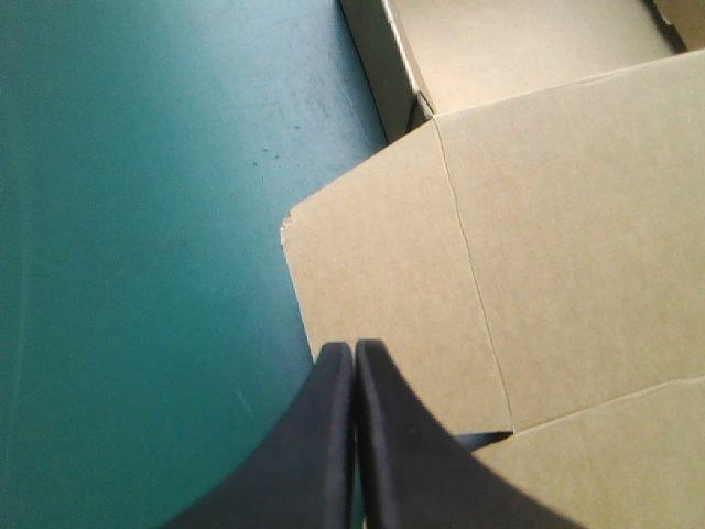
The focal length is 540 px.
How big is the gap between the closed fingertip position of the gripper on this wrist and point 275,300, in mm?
245

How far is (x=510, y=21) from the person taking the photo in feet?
1.392

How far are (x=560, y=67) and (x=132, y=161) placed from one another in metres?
0.321

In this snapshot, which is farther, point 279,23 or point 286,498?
point 279,23

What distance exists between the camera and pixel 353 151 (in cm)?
39.5

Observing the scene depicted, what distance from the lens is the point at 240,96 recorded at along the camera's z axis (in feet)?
1.343

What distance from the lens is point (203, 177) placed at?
388mm

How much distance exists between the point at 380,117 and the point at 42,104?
0.250 meters

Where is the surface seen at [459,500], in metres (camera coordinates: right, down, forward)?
(0.013, 0.030, 0.062)

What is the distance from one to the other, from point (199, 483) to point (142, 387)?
6.8 cm

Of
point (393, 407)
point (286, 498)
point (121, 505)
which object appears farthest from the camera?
point (121, 505)

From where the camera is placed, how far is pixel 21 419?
336 millimetres

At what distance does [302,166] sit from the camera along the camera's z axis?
0.391 metres

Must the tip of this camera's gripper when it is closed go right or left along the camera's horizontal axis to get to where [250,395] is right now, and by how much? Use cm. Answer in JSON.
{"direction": "left", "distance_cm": 6.2}

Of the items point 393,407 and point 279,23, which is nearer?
point 393,407

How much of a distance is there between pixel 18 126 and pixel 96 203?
8.9 centimetres

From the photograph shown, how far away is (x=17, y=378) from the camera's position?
1.128ft

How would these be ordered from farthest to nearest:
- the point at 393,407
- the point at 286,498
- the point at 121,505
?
the point at 121,505, the point at 393,407, the point at 286,498

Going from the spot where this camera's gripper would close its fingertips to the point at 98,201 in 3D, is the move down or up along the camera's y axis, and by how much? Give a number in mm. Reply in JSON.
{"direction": "up", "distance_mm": 57}

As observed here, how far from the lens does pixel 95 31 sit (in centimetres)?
42.5

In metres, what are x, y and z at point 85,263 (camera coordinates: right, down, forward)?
(-0.176, 0.018, 0.368)

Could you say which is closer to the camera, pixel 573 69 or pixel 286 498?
pixel 286 498

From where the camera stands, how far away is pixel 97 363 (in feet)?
1.138

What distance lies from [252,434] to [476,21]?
340 mm

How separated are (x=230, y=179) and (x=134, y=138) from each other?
0.256 feet

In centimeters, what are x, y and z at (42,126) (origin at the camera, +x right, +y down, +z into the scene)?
(-22.2, -8.1, 40.1)

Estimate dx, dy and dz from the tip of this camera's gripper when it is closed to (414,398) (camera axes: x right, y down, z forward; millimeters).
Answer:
(10, -5, -29)
